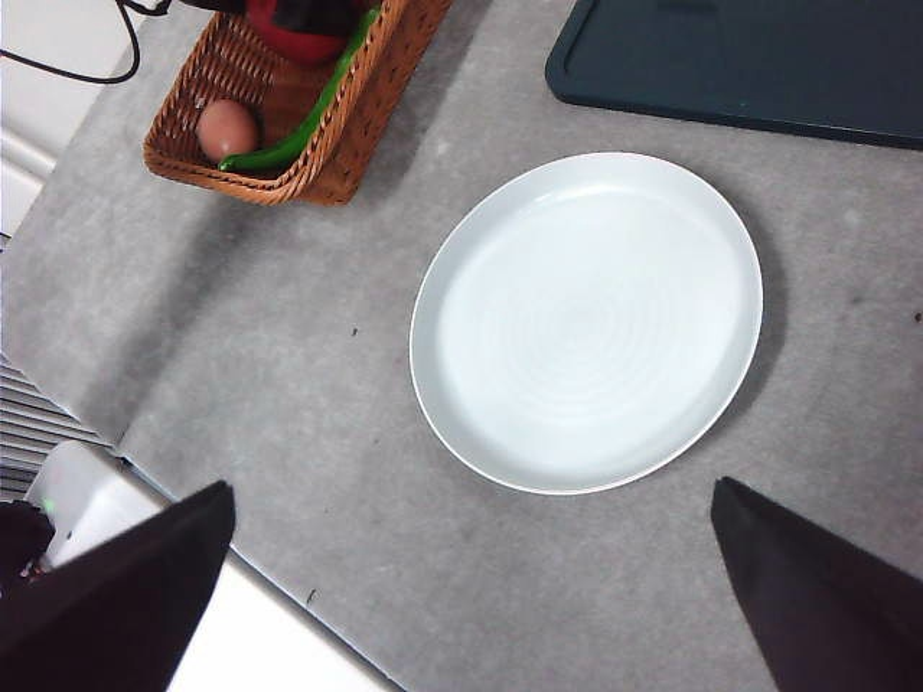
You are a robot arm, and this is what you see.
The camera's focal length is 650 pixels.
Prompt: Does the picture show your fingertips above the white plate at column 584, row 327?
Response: No.

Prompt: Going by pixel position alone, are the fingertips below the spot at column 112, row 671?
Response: No.

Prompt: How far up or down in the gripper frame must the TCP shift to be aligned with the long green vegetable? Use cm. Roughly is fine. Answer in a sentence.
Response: In the tool frame, the up-or-down offset from the tool line to the long green vegetable is 4 cm up.

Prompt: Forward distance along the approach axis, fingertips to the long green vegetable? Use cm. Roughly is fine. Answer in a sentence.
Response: The forward offset of the long green vegetable from the gripper's fingertips along the approach axis is 37 cm.

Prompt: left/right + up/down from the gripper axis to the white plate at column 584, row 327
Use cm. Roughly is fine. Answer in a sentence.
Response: Aligning the claw with the white plate at column 584, row 327 in the tool frame takes 6 cm to the right and 4 cm down.

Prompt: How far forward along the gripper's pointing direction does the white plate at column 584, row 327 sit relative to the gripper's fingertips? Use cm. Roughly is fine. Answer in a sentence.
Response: The gripper's remaining advance to be level with the white plate is 22 cm.

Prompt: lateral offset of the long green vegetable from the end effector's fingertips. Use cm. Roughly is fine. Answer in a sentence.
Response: In the left-right direction, the long green vegetable is displaced from the claw by 13 cm to the left.

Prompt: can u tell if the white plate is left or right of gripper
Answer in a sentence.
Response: Relative to my fingers, the white plate is on my right.

